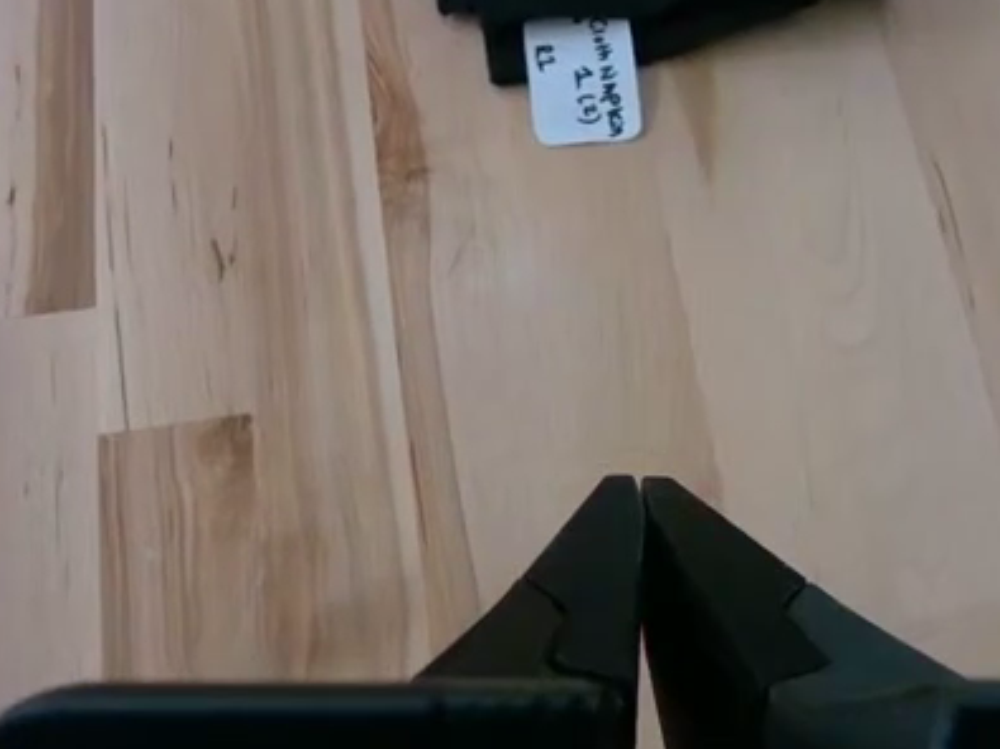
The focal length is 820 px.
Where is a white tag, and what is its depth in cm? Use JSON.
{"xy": [581, 49], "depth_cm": 26.8}
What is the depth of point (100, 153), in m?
0.258
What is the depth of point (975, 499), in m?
0.240
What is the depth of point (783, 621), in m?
0.066
